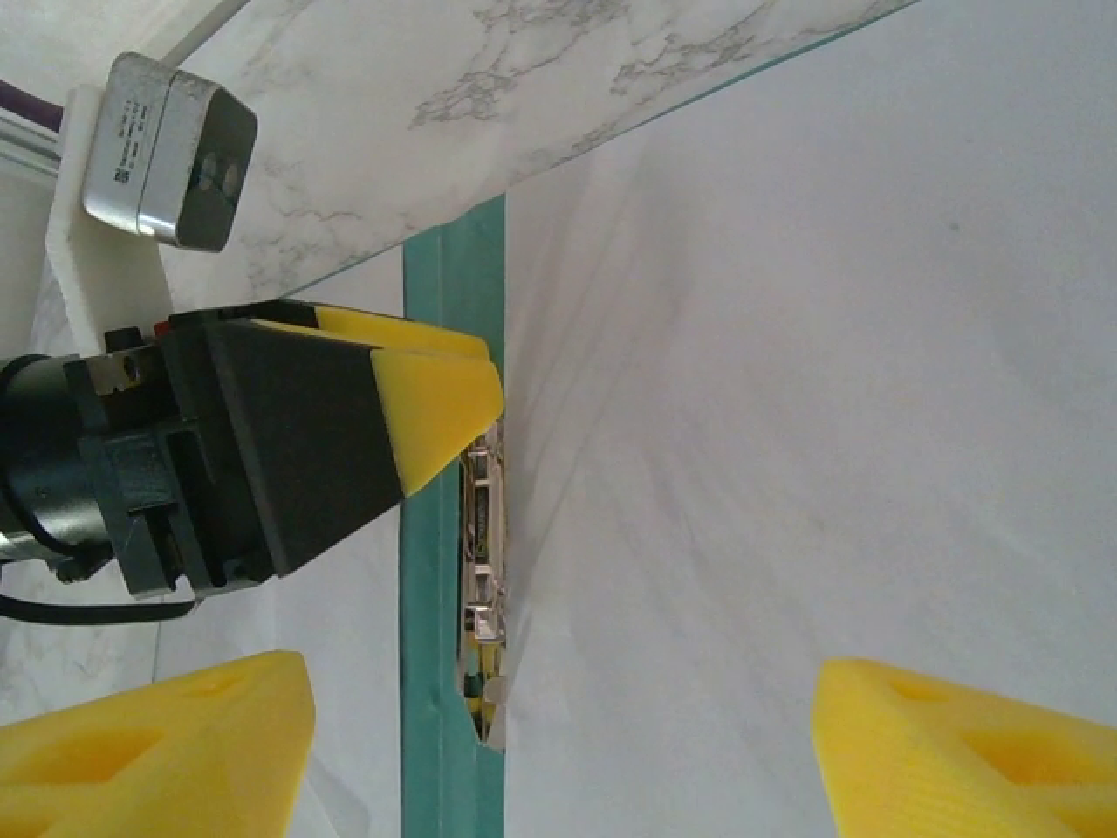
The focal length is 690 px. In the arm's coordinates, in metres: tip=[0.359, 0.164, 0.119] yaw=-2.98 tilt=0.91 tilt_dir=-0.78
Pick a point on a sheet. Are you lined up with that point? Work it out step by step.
Sheet: pixel (786, 439)
Going straight down, the gripper lands at: (813, 654)
Error right in the image ~ -0.002 m
Error up in the image ~ 0.055 m
Image right, in the arm's axes = (cos(yaw), sin(yaw)) = (cos(-2.98), sin(-2.98)) = (-0.987, -0.161)
Image up, in the arm's axes = (-sin(yaw), cos(yaw)) = (0.161, -0.987)
Move = error right * image right + error up * image up = -0.002 * (-0.987, -0.161) + 0.055 * (0.161, -0.987) = (0.011, -0.054) m
Target = tip + move = (0.359, 0.164) + (0.011, -0.054) = (0.370, 0.110) m
Distance to move = sqrt(0.011**2 + (-0.054)**2) = 0.055 m
Lined up (within 0.02 m)? 0.055 >= 0.02, so no
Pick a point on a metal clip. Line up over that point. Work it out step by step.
Metal clip: pixel (480, 559)
Going straight down, the gripper lands at: (813, 654)
Error right in the image ~ -0.105 m
Error up in the image ~ 0.027 m
Image right, in the arm's axes = (cos(yaw), sin(yaw)) = (cos(-2.98), sin(-2.98)) = (-0.987, -0.161)
Image up, in the arm's axes = (-sin(yaw), cos(yaw)) = (0.161, -0.987)
Move = error right * image right + error up * image up = -0.105 * (-0.987, -0.161) + 0.027 * (0.161, -0.987) = (0.108, -0.010) m
Target = tip + move = (0.359, 0.164) + (0.108, -0.010) = (0.467, 0.154) m
Distance to move = sqrt(0.108**2 + (-0.010)**2) = 0.108 m
Lined up already (within 0.02 m)? 0.108 >= 0.02, so no
